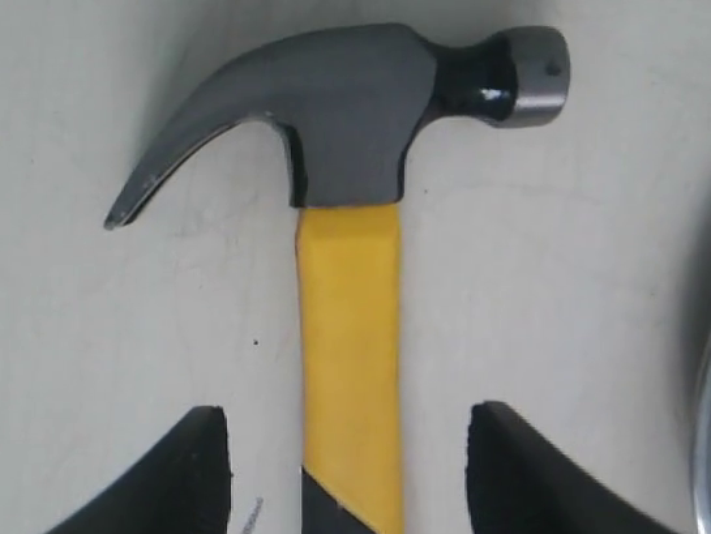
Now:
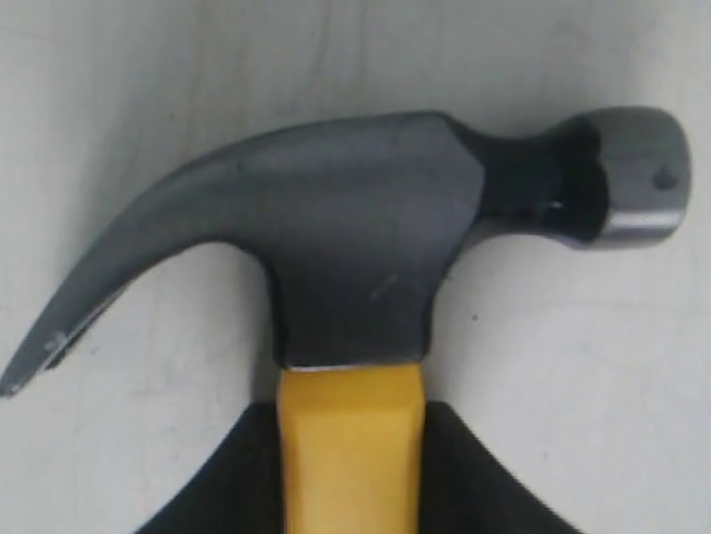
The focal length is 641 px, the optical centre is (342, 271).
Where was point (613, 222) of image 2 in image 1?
[520, 103]
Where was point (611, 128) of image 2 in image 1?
[518, 36]
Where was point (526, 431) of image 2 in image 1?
[458, 278]
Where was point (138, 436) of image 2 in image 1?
[175, 271]
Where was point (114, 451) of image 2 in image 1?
[155, 282]
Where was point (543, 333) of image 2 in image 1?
[471, 204]
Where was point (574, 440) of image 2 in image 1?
[492, 286]
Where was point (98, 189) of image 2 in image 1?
[157, 79]
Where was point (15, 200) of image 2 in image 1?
[94, 82]
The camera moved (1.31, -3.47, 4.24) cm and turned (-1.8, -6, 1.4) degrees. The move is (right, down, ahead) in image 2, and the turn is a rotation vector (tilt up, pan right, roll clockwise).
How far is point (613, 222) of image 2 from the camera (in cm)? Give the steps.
Match in image 1: (520, 103)
Lens distortion: small
With the camera's turn undone = (520, 103) rotated by (1.8, 6, -1.4) degrees = (592, 70)
Shift in y = 70 - 222 = -152 px
Pixels from centre = 70 - 271 = -201 px
Depth = (focal length * move down - pixels from centre * move ahead) / shift = (641 * (-3.47) - (-201) * 4.24) / (-152) = (-2224.27 - (-852.24)) / (-152) = -1372.03 / (-152) = 9.0 cm
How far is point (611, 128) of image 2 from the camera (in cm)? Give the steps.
Match in image 1: (518, 36)
Lens distortion: small
With the camera's turn undone = (518, 36) rotated by (1.8, 6, -1.4) degrees = (589, -1)
Shift in y = -1 - 128 = -129 px
Pixels from centre = -1 - 271 = -272 px
Depth = (focal length * move down - pixels from centre * move ahead) / shift = (641 * (-3.47) - (-272) * 4.24) / (-129) = (-2224.27 - (-1153.28)) / (-129) = -1070.99 / (-129) = 8.3 cm
